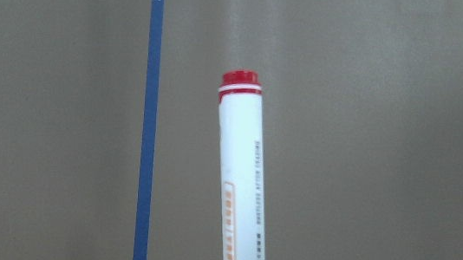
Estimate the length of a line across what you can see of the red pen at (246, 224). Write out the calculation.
Physical size ≈ 1.5 cm
Endpoints: (222, 225), (264, 224)
Size in the image = √((264 − 222)² + (225 − 224)²) = 42 px
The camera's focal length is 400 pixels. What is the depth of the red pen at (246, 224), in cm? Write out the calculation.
Distance = focal length × physical size / size in the image = 400 × 1.5 / 42 = 14.3 cm
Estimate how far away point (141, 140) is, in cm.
33.0
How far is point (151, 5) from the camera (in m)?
0.346
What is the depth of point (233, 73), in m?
0.133
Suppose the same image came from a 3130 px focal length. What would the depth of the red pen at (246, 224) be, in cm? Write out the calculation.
Distance = focal length × physical size / size in the image = 3130 × 1.5 / 42 = 111.8 cm
